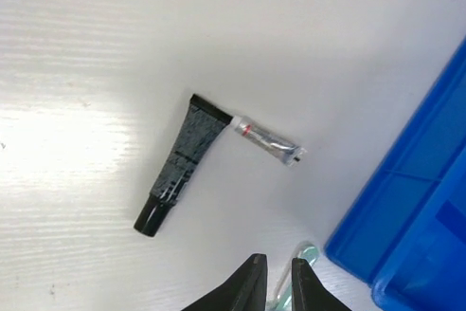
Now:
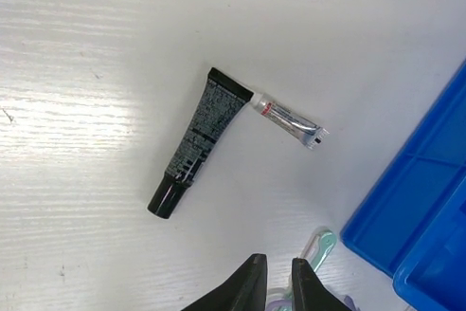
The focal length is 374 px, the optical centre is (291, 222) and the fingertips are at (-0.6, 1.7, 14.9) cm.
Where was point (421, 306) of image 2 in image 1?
out of view
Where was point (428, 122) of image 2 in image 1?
[404, 139]
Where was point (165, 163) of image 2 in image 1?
[150, 184]
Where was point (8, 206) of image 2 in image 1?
out of view
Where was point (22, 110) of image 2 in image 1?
[13, 138]
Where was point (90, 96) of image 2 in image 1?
[78, 123]
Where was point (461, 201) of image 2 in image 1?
[434, 213]
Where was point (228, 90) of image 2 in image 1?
[209, 114]
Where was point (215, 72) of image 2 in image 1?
[196, 98]
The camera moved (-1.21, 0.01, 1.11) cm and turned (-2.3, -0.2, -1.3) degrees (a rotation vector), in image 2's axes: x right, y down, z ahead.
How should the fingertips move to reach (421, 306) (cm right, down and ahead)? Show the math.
Same point in image 1: out of view, so can't triangulate
Depth: about 23.7 cm
Right of the camera = (x - centre x) * depth / focal length = (421 - 291) * 23.7 / 374 = 8.2 cm
Down from the camera = (y - centre y) * depth / focal length = (306 - 222) * 23.7 / 374 = 5.3 cm
From the fingertips = (right, down, depth) - fingertips = (8.2, 5.3, 23.7) - (-0.6, 1.7, 14.9) = (8.8, 3.6, 8.8) cm
If I closed now, would that point be between the fingertips? no
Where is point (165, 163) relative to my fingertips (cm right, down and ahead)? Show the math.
Same point in image 1: (150, 184)
Lens distortion: small
Corrected for the turn = (150, 184) rotated by (2.3, 0.2, 1.3) degrees = (152, 166)
Disparity in x = 152 - 165 = -13 px
Pixels from centre = 152 - 291 = -139 px
Depth = (focal length * move right - pixels from centre * move ahead) / disparity = (374 * (-1.21) - (-139) * 1.11) / (-13) = (-452.54 - (-154.29)) / (-13) = -298.25 / (-13) = 22.9 cm
Right of the camera = (x - centre x) * depth / focal length = (165 - 291) * 22.9 / 374 = -7.7 cm
Down from the camera = (y - centre y) * depth / focal length = (163 - 222) * 22.9 / 374 = -3.6 cm
From the fingertips = (right, down, depth) - fingertips = (-7.7, -3.6, 22.9) - (-0.6, 1.7, 14.9) = (-7.1, -5.3, 8.0) cm
If I closed now, would that point be between the fingertips? no
